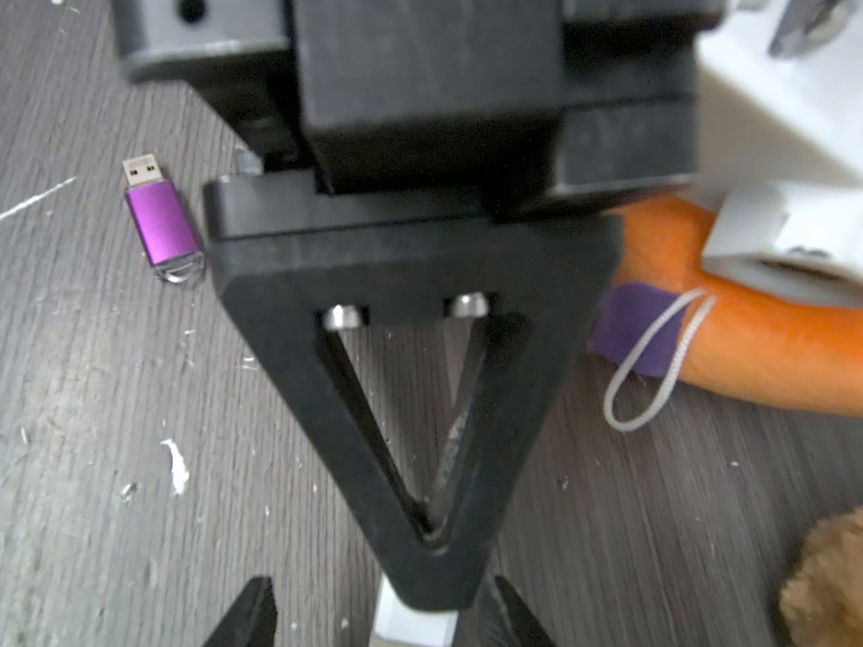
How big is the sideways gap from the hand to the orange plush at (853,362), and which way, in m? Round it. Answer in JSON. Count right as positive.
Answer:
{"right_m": 0.11}
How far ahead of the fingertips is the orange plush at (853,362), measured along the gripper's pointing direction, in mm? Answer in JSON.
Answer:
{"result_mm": 36}
